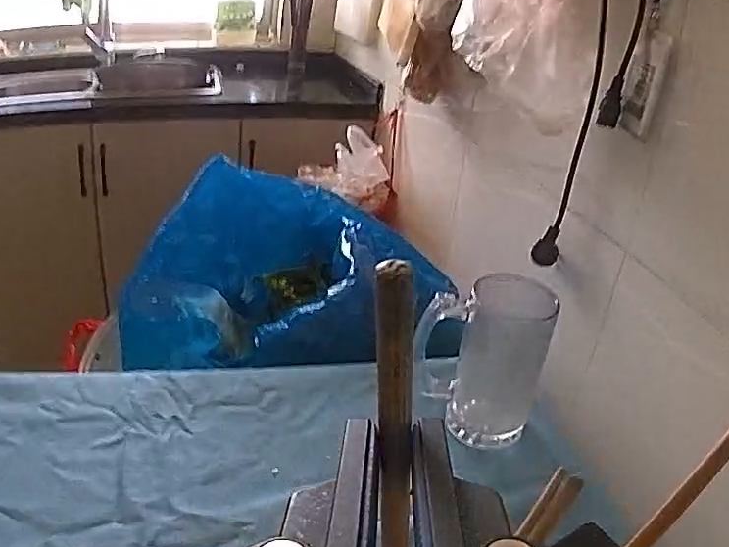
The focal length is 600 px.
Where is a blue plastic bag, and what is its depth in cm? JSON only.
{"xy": [256, 273], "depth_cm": 86.7}
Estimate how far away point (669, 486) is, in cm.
57.7
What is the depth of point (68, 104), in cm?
124.7
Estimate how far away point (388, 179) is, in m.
1.283
